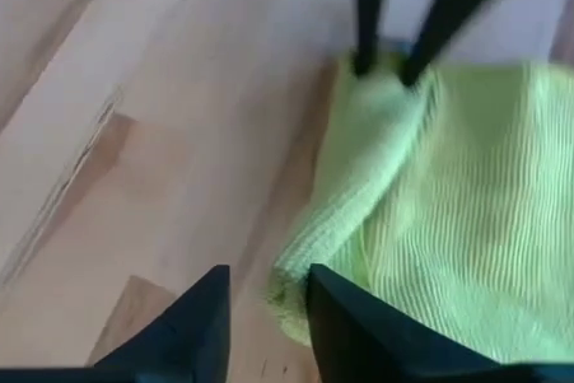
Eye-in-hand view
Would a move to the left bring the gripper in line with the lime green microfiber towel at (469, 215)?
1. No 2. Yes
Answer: 1
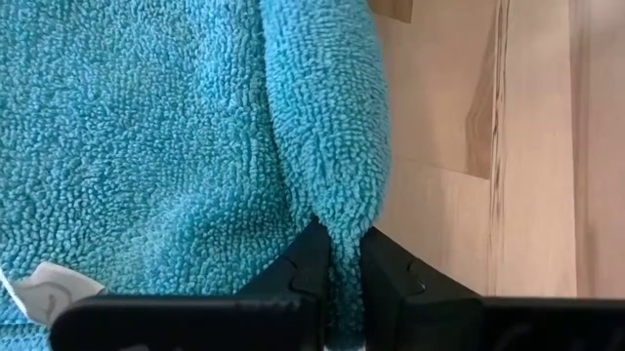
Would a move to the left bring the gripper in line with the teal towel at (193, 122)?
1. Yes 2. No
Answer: 1
